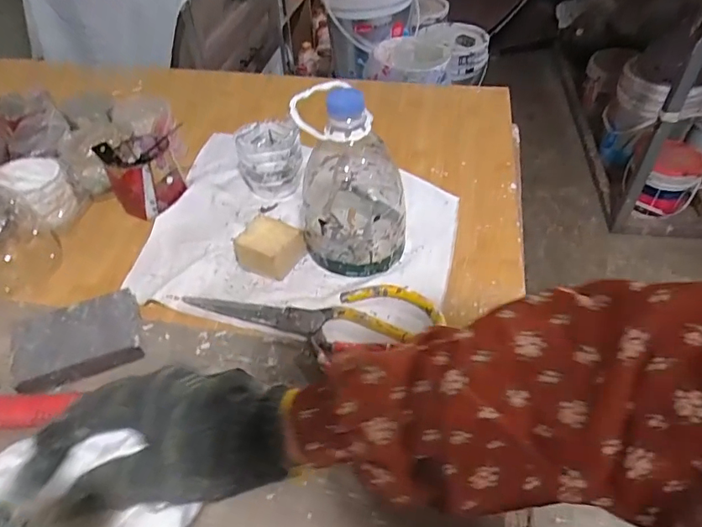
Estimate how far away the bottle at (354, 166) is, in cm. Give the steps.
Edges: (338, 80), (359, 276)
Real span ≈ 18.6 cm
Apparent span = sqrt((359 - 338)^2 + (276 - 80)^2) = 197 px
Focal length ≈ 490 px
Distance from the camera = focal length * real span / apparent span = 490 * 18.6 / 197 = 46.3 cm
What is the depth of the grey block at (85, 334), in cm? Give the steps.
Edges: (10, 362), (141, 320)
Real span ≈ 11.9 cm
Apparent span = sqrt((141 - 10)^2 + (362 - 320)^2) = 138 px
Distance from the camera = focal length * real span / apparent span = 490 * 11.9 / 138 = 42.3 cm
